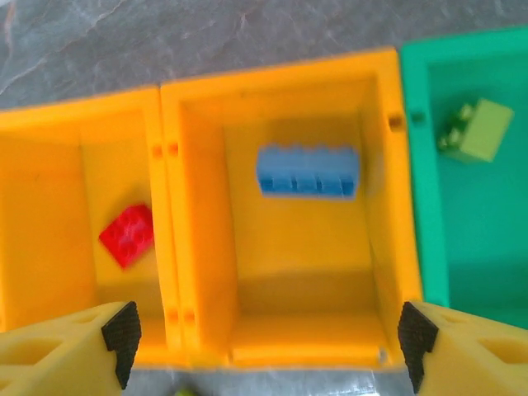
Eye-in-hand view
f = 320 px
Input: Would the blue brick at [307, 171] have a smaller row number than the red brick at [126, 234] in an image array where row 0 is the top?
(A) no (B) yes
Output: (B)
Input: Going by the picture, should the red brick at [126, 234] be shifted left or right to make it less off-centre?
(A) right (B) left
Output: (A)
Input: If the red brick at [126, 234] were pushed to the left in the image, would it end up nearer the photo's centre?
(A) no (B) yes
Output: (A)
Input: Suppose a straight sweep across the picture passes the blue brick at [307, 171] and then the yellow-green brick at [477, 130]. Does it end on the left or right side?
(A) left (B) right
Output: (B)
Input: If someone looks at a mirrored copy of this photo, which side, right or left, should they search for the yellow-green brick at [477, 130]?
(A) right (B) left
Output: (B)
